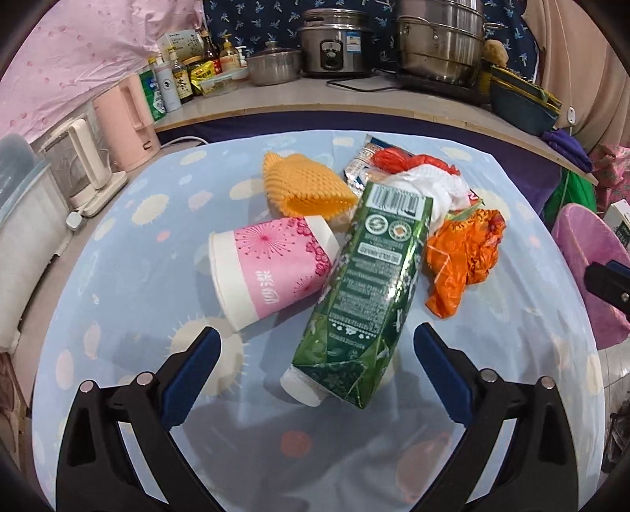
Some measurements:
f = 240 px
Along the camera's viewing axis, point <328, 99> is 44.9 centimetres out.
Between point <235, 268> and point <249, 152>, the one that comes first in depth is point <235, 268>.
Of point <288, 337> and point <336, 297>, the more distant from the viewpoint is point <288, 337>.
